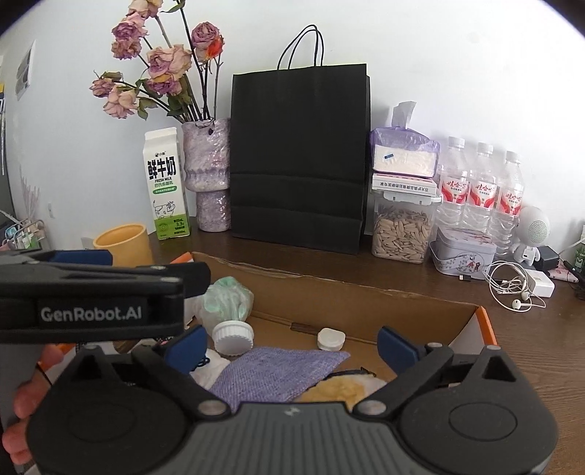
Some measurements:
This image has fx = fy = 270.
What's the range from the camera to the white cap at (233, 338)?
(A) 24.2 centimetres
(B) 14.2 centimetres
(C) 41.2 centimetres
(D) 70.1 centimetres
(A)
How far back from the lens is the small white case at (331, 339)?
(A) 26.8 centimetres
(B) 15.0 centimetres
(A)
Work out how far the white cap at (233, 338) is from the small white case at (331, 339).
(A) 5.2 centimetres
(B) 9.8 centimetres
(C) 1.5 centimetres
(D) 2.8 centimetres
(B)
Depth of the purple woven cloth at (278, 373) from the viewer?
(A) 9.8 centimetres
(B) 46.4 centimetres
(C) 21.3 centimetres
(C)
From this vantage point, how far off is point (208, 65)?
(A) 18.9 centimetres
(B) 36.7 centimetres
(B)
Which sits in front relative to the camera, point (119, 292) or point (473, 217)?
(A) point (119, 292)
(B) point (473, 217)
(A)
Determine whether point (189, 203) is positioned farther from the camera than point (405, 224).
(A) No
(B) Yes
(B)
